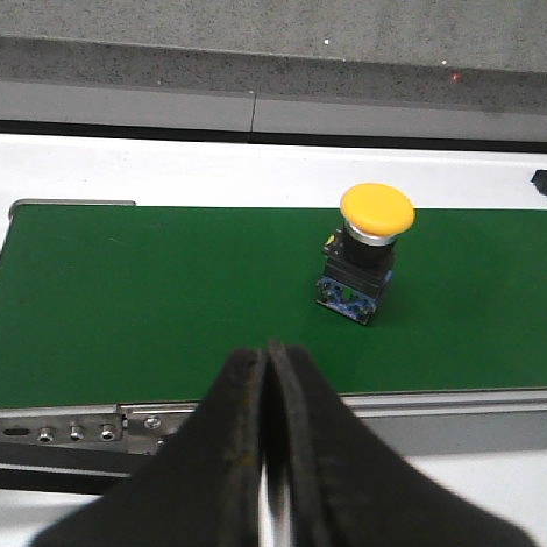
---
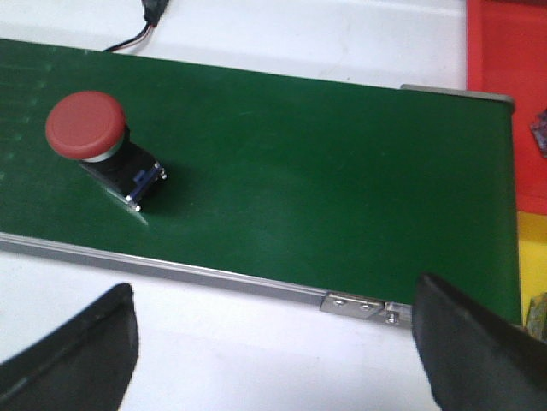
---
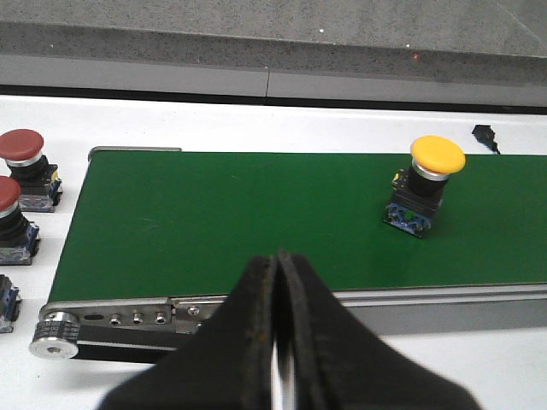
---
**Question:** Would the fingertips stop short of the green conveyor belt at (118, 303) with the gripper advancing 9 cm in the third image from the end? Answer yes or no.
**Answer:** Yes.

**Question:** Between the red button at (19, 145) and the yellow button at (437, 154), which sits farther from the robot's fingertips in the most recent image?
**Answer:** The red button.

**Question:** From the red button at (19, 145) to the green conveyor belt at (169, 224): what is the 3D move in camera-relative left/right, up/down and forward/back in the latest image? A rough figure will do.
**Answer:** 13 cm to the right, 6 cm down, 3 cm back.

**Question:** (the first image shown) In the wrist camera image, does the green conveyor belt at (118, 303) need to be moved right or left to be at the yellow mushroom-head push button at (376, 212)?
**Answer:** Right.

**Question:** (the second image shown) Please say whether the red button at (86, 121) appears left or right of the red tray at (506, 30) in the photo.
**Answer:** Left.

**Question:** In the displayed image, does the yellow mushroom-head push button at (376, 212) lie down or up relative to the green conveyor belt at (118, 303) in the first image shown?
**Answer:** Up.

